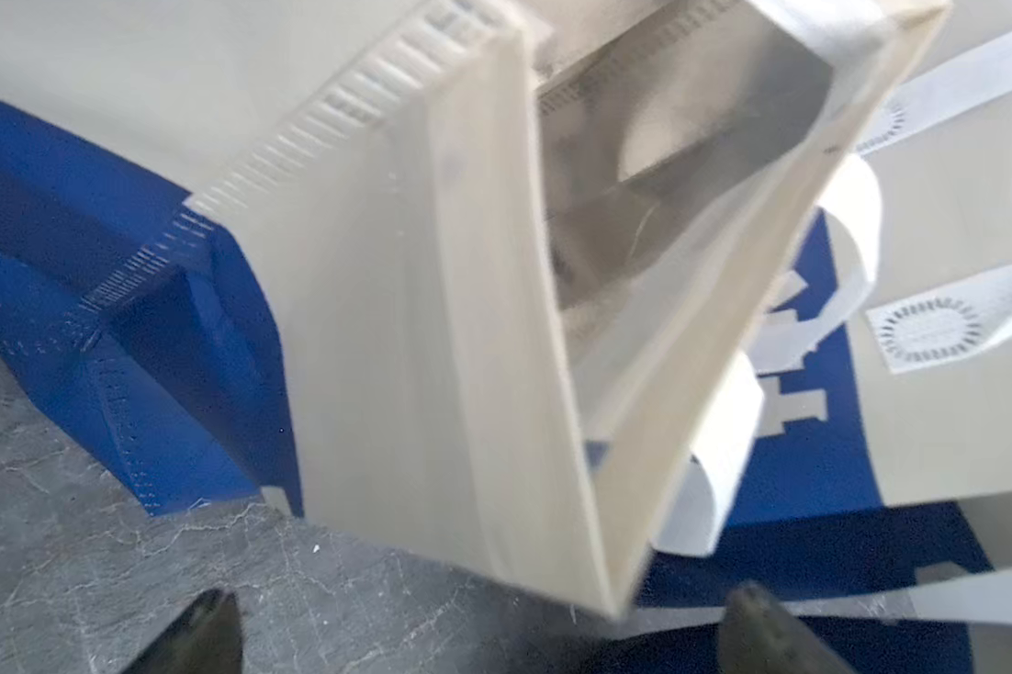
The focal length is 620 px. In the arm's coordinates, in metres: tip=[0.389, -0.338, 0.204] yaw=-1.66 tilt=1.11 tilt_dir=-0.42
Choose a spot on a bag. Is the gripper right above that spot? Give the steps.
Bag: pixel (332, 199)
Where the gripper would land: (477, 613)
Error right in the picture ≈ -0.037 m
Error up in the picture ≈ 0.049 m
Picture right, in the arm's axes = (cos(yaw), sin(yaw)) = (cos(-1.66), sin(-1.66)) = (-0.089, -0.996)
Picture up, in the arm's axes = (-sin(yaw), cos(yaw)) = (0.996, -0.089)
Move = error right · picture right + error up · picture up = -0.037 · (-0.089, -0.996) + 0.049 · (0.996, -0.089) = (0.052, 0.032) m
Goal = tip + move = (0.389, -0.338) + (0.052, 0.032) = (0.441, -0.306) m
Distance to move = √(0.052² + 0.032²) = 0.061 m
Lined up (within 0.02 m)? 0.061 ≥ 0.02, so no
